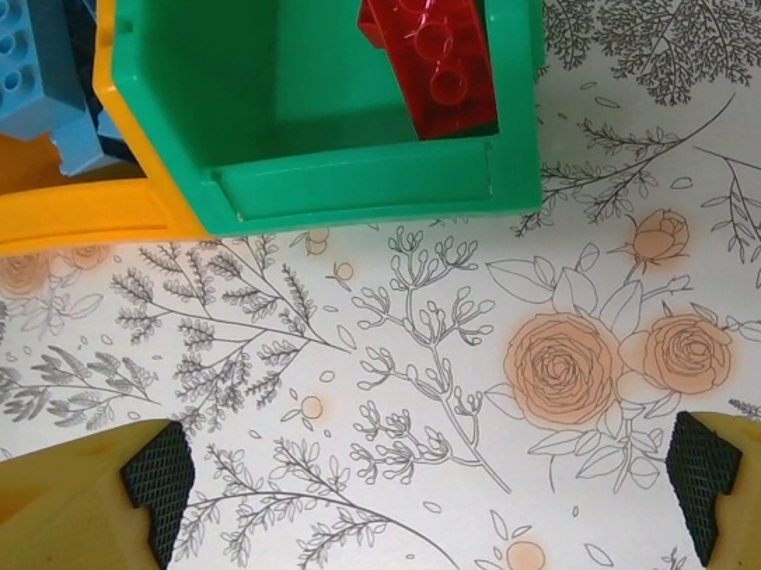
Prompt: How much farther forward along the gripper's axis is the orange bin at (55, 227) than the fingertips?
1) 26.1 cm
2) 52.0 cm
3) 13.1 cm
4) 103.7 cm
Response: 3) 13.1 cm

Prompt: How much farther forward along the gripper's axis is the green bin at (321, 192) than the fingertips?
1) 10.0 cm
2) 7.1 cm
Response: 1) 10.0 cm

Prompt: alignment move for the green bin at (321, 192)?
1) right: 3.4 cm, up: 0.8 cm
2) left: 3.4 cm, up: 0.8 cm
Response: 2) left: 3.4 cm, up: 0.8 cm

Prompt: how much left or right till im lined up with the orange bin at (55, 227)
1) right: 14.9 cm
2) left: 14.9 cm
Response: 2) left: 14.9 cm

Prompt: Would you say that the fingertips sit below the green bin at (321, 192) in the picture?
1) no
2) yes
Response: 2) yes

